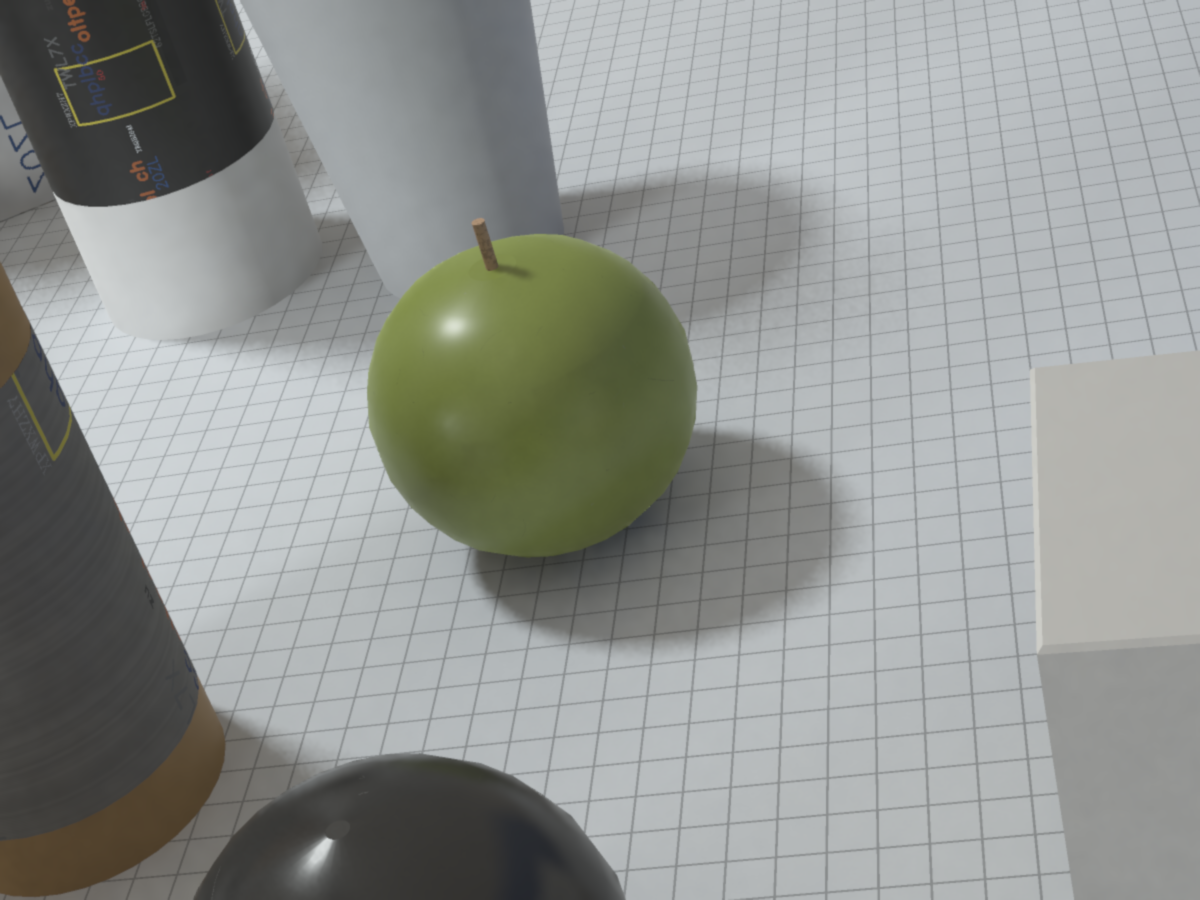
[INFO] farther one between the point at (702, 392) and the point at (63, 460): the point at (702, 392)
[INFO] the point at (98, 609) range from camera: 34.3 centimeters
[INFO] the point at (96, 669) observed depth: 34.4 centimeters
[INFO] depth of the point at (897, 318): 44.7 centimeters
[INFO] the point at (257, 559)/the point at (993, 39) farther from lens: the point at (993, 39)
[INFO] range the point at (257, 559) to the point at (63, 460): 10.1 centimeters
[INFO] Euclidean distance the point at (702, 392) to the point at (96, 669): 15.4 centimeters
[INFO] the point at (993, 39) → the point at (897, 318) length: 13.4 centimeters
